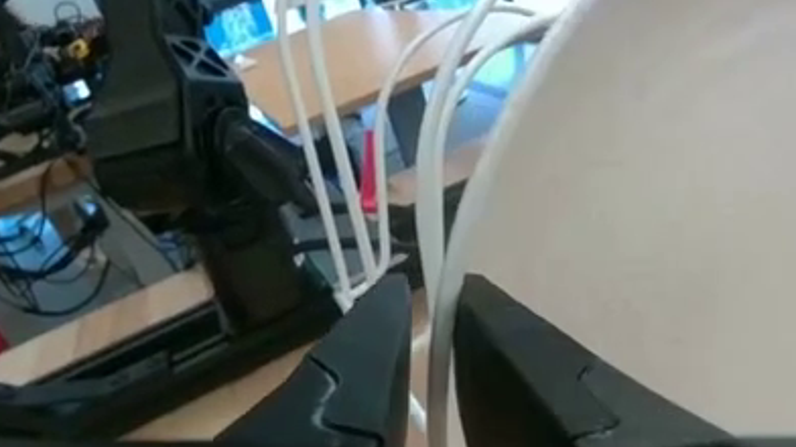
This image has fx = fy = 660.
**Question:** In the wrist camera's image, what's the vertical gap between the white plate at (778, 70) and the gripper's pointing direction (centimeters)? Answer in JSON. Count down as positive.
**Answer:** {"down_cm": -2.8}

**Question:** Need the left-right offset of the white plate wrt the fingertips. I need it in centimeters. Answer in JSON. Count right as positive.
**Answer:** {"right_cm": 8.1}

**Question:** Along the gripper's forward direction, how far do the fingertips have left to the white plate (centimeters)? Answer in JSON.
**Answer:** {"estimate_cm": 5.6}

